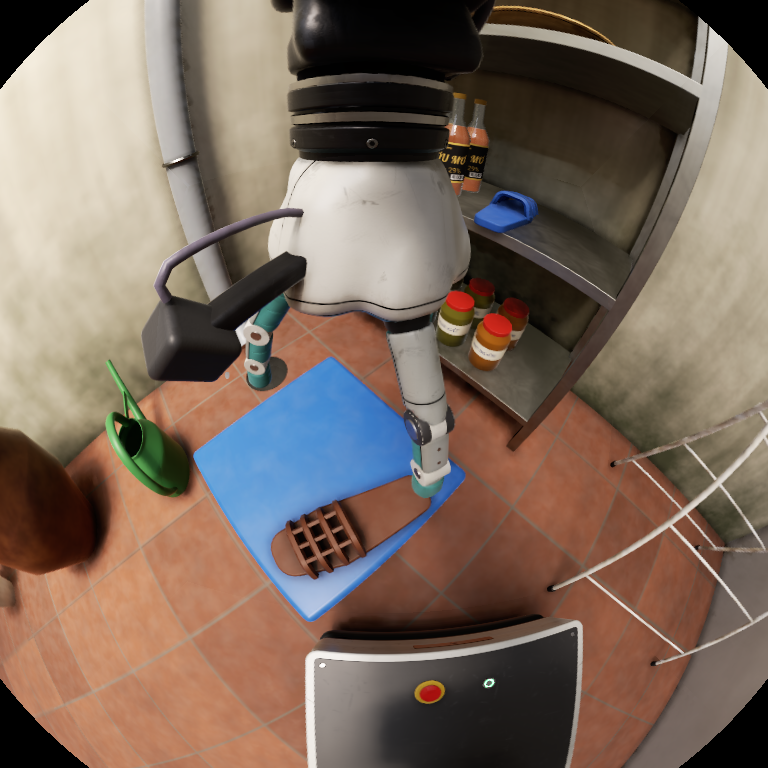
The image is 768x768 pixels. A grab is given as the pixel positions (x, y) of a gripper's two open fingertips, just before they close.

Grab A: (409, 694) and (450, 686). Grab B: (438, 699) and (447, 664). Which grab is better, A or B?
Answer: A

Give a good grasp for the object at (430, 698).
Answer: [[412, 699], [447, 685]]

